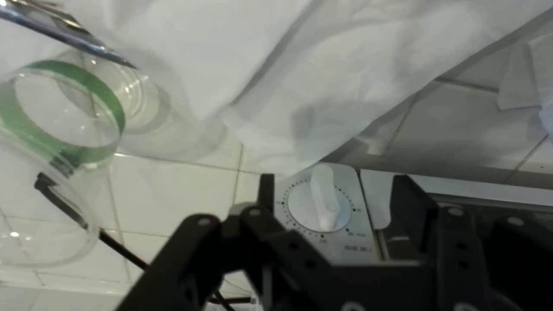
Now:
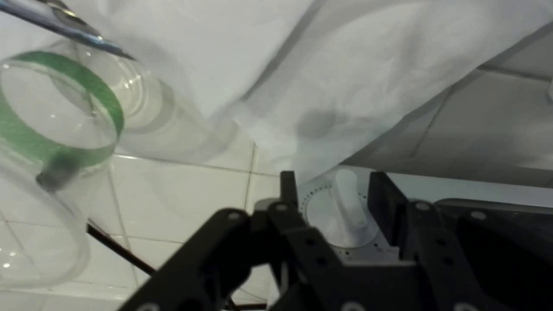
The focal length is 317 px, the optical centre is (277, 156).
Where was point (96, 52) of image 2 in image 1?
[101, 60]
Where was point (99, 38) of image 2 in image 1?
[102, 48]
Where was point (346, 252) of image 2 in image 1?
[321, 235]
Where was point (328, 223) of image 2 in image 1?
[306, 211]
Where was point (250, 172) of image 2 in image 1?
[238, 170]
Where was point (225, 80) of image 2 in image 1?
[217, 88]
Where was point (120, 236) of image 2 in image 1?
[114, 231]
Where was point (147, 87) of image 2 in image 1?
[145, 92]
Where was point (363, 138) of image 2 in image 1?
[338, 140]
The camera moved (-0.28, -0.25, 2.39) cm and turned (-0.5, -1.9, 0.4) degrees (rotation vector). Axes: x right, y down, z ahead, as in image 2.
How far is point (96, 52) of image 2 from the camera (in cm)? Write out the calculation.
Match in image 1: (101, 60)
Lens distortion: small
With the camera's turn undone = (101, 60) rotated by (0.5, 1.9, -0.4) degrees = (113, 60)
Disparity in x = 113 - 96 = 17 px
Pixels from centre = 113 - 277 = -164 px
Depth = (focal length * move right - pixels from centre * move ahead) / disparity = (317 * (-0.28) - (-164) * 2.39) / 17 = (-88.76 - (-391.96)) / 17 = 303.2 / 17 = 17.8 cm
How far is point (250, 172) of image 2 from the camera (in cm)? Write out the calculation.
Match in image 1: (238, 170)
Lens distortion: small
With the camera's turn undone = (238, 170) rotated by (0.5, 1.9, -0.4) degrees = (249, 167)
Disparity in y = 167 - 172 = -5 px, too small to triangulate
Depth by eye ≈ 24.6 cm
